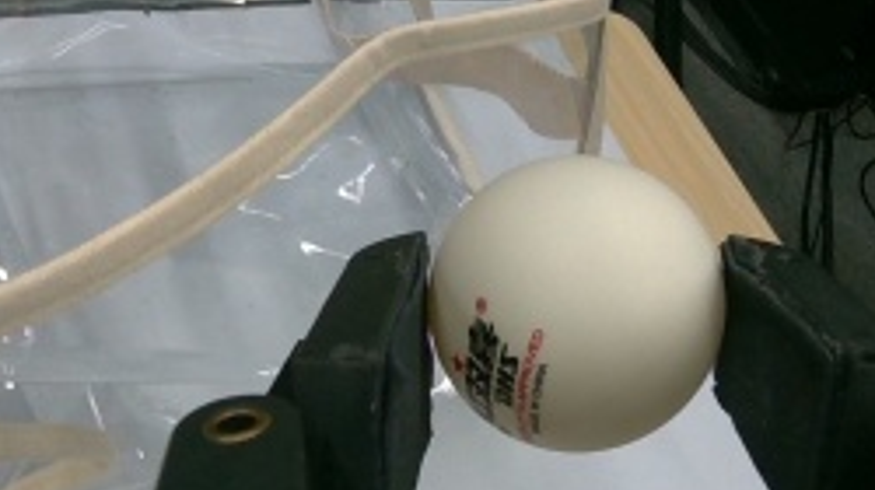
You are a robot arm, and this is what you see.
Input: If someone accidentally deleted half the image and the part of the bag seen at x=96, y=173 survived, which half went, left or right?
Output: right
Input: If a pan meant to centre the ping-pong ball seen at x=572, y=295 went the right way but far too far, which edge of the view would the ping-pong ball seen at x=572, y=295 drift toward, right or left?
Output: left
